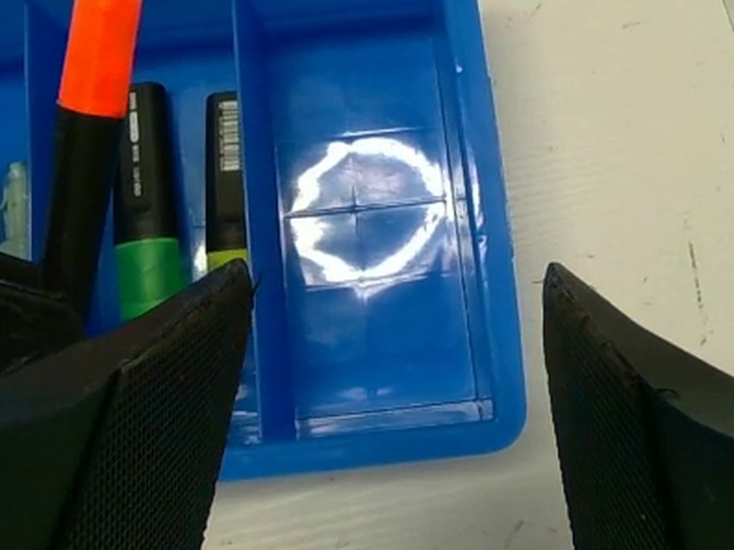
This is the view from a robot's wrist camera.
Input: How far forward along the approach axis does the orange-capped highlighter located at (93,115) sit relative to the gripper's fingertips? Use millimetres. Number only.
Output: 52
Input: If the jaws kept going straight ahead, would they pass within 38 millimeters of the orange-capped highlighter located at (93,115)?
Output: no
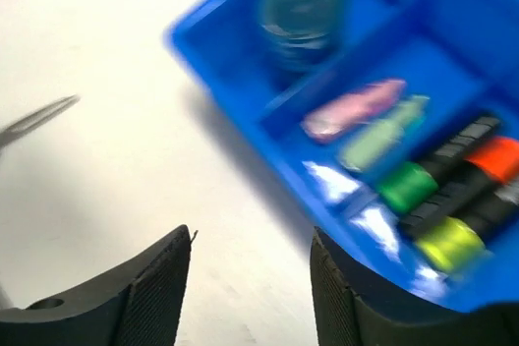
Input: How far forward along the approach axis does the pink highlighter located at (354,109) sit relative to the gripper's fingertips? Use millimetres. Number only.
Output: 164
Input: If the jaws kept going straight ahead, would they pass within 50 millimeters of the pink highlighter located at (354,109)?
Output: no
